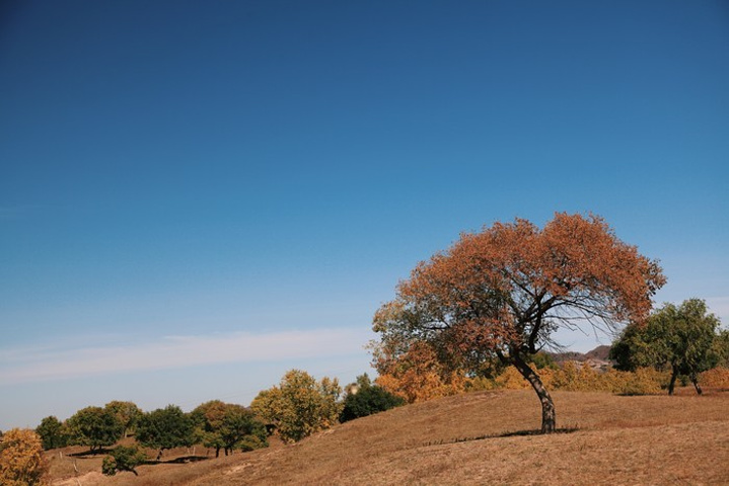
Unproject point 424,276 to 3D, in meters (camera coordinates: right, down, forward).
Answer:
(3.86, 2.19, 31.53)

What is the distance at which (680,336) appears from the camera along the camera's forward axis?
6078 centimetres

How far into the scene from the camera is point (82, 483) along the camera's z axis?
78938 millimetres

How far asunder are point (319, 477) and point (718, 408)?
31.2 m

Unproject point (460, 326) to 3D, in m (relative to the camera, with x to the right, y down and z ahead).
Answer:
(5.78, 5.02, 29.31)

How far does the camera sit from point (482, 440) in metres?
30.9

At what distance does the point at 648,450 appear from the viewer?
65.8 ft

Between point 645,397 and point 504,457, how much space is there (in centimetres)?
3475

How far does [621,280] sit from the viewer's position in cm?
2738

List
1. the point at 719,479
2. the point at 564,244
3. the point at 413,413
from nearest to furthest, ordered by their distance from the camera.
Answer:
1. the point at 719,479
2. the point at 564,244
3. the point at 413,413

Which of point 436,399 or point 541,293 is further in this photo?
point 436,399

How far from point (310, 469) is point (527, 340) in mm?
20623

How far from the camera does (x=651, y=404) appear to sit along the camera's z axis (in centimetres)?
4475

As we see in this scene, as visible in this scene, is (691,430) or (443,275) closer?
(691,430)

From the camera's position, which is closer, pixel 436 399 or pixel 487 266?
pixel 487 266

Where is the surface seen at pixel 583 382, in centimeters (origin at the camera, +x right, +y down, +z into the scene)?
(3550, 2260, 7919)

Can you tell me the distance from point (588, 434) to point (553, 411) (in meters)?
4.58

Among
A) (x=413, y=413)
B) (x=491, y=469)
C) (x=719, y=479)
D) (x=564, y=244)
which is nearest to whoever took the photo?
(x=719, y=479)

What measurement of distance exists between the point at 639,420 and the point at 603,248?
622 inches

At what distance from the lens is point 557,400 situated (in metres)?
51.9

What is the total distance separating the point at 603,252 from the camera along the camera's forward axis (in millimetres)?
27938

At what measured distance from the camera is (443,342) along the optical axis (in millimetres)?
31656

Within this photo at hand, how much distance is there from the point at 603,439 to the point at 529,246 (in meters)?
10.8
